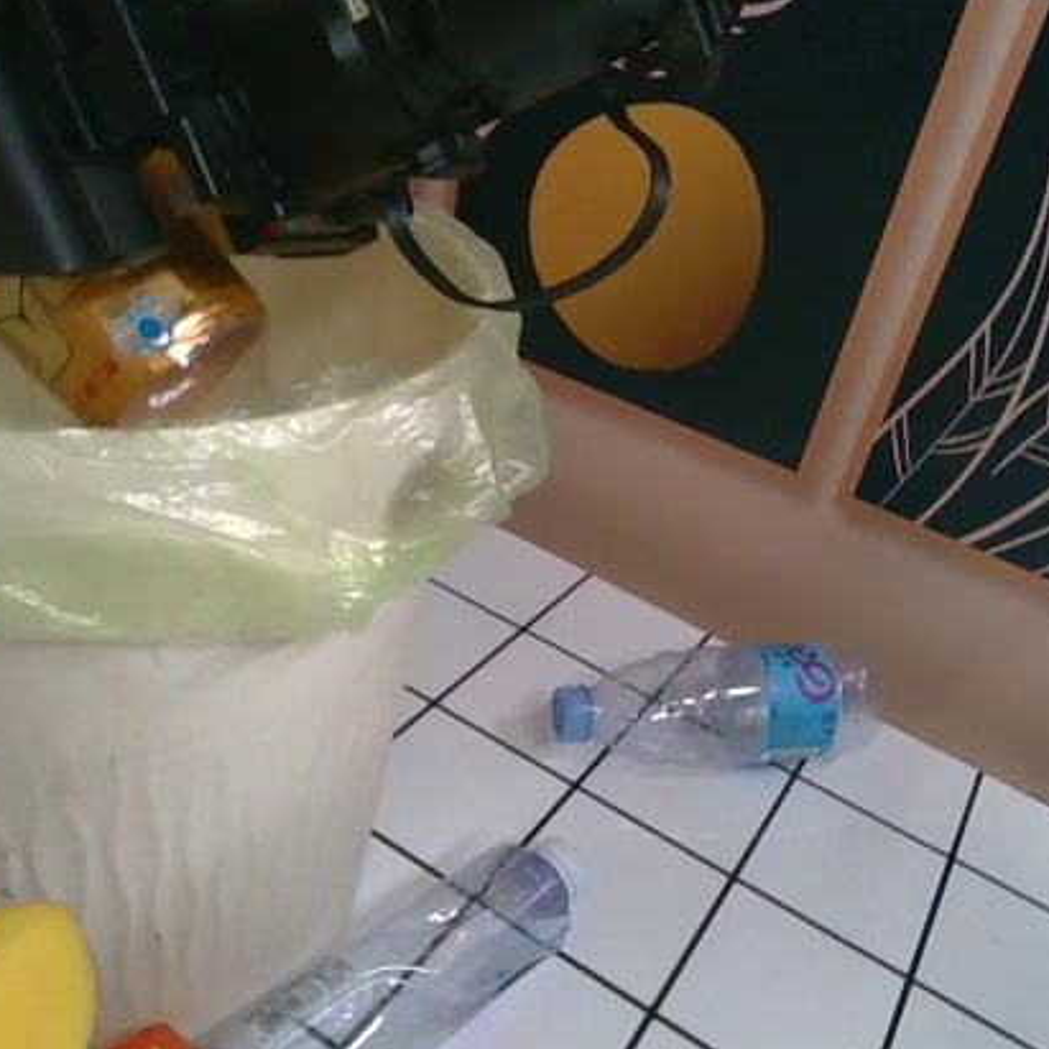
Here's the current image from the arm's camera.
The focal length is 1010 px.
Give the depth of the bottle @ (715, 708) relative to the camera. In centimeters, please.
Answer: 57.2
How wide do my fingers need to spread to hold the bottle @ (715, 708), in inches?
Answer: 2.7
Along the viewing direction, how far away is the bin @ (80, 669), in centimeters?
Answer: 24.9
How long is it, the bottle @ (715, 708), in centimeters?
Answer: 19.4
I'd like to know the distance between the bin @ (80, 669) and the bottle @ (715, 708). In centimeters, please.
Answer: 38.5
